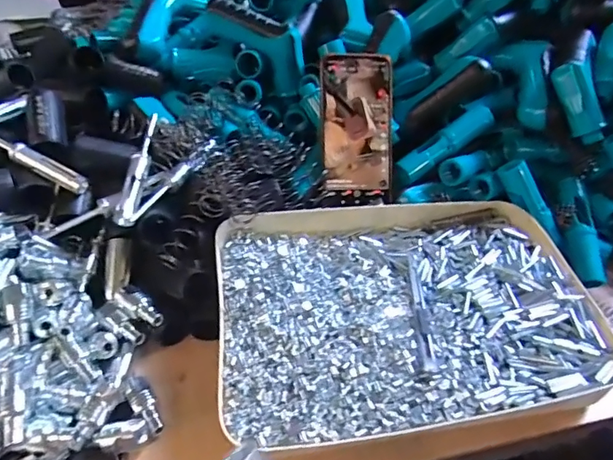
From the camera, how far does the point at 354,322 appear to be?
399 millimetres

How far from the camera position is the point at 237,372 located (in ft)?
1.178

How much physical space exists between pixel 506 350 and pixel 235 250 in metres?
0.255

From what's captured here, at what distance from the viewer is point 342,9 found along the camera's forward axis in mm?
597

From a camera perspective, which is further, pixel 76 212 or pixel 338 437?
pixel 76 212

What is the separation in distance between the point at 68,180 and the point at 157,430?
0.823 ft

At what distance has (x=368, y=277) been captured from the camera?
17.72 inches

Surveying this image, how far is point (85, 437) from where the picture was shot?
0.364 m

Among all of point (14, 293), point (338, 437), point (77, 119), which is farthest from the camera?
point (77, 119)

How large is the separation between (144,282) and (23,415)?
5.90 inches

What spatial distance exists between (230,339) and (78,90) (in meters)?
0.341

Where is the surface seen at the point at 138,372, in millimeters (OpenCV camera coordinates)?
(-148, 126, 421)

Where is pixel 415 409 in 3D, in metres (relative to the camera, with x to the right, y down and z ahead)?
(0.080, 0.131, 0.348)

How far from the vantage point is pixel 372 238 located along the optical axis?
0.507m

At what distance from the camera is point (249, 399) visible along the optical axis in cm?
34.7

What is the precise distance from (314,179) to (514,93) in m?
0.272

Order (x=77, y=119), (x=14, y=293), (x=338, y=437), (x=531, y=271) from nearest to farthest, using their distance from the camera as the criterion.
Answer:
1. (x=338, y=437)
2. (x=14, y=293)
3. (x=531, y=271)
4. (x=77, y=119)

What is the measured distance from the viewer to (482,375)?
0.376 metres

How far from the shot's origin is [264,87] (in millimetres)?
591

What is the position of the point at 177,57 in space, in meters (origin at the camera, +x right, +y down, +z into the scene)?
(-0.149, -0.200, 0.552)

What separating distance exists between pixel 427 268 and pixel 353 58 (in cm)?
23.9

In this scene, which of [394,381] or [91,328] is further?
[91,328]
